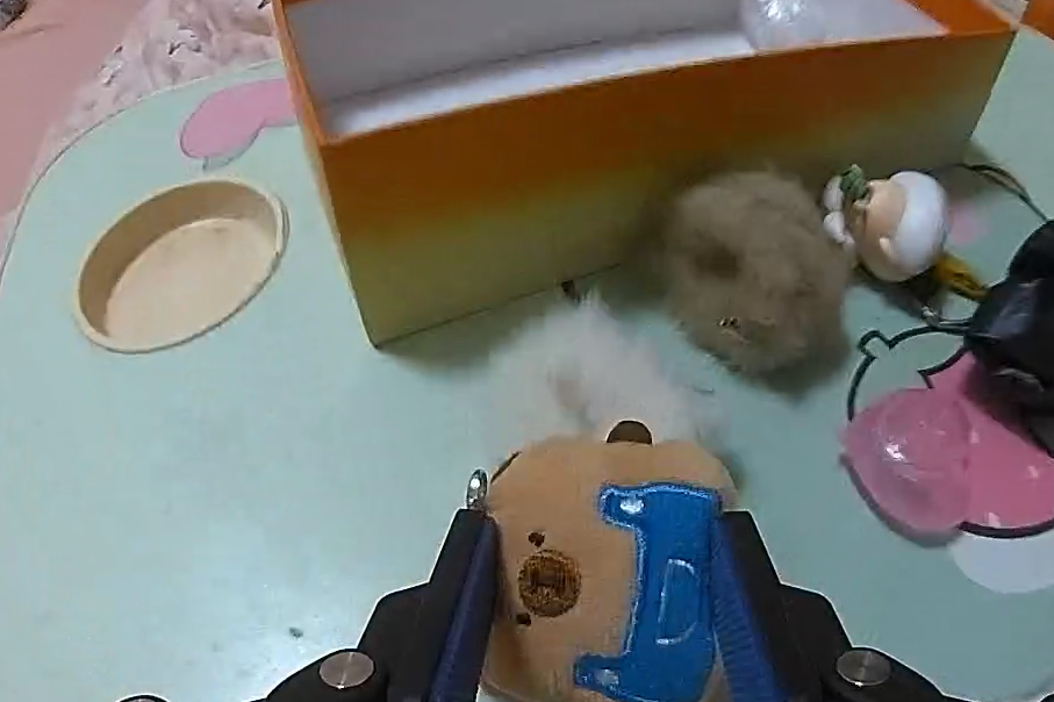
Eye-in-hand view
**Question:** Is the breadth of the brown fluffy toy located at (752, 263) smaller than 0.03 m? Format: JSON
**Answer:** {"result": false}

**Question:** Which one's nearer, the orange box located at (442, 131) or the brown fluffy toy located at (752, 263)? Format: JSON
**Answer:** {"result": "orange box"}

